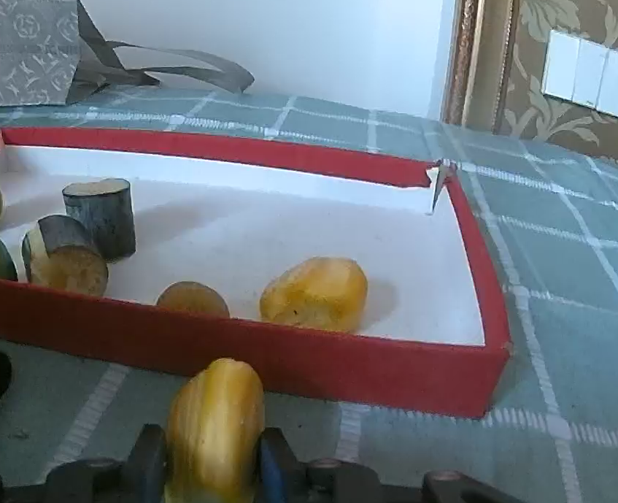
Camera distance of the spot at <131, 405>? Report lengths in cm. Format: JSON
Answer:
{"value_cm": 18.5}
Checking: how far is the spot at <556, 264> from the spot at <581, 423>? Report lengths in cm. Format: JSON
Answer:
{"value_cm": 15.5}
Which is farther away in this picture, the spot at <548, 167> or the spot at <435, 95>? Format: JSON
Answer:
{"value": "spot at <435, 95>"}
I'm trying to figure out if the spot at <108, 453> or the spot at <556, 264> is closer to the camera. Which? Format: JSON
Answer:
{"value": "spot at <108, 453>"}
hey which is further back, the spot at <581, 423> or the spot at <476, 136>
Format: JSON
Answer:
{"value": "spot at <476, 136>"}
